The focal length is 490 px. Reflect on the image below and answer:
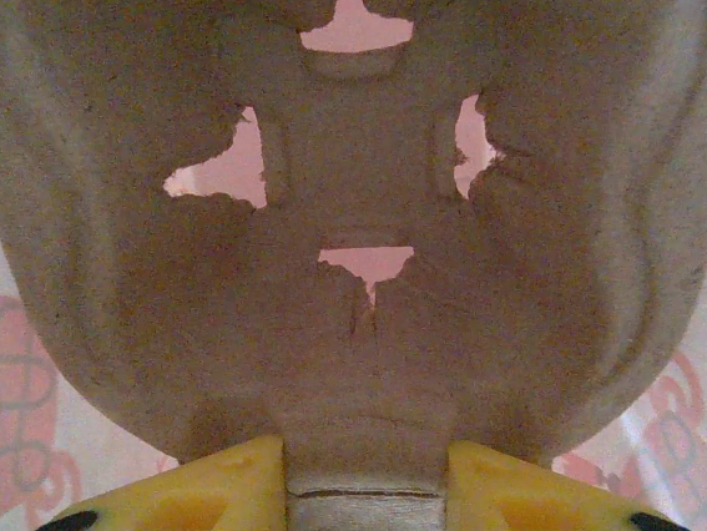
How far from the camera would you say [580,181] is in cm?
7.6

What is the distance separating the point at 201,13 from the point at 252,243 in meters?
0.044

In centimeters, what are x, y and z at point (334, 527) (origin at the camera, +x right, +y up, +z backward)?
(-0.3, -4.6, -8.4)

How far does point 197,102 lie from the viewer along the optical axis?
9.1 centimetres

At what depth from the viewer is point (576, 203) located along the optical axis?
3.04 inches

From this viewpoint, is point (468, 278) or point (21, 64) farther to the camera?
point (468, 278)

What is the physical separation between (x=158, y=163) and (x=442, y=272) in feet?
0.190

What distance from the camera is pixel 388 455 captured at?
0.083 m

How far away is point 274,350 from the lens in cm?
9.4

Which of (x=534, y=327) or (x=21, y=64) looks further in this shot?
(x=534, y=327)

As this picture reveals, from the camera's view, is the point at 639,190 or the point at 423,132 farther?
the point at 423,132

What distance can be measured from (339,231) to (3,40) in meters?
0.064

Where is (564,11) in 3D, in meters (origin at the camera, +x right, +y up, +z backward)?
(0.032, 0.039, -0.074)

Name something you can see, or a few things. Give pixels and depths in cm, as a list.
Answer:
- tray (338,345): 9.4 cm

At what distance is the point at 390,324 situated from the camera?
9.7cm

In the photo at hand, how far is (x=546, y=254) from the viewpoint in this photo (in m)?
0.086

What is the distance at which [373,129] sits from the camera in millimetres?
102
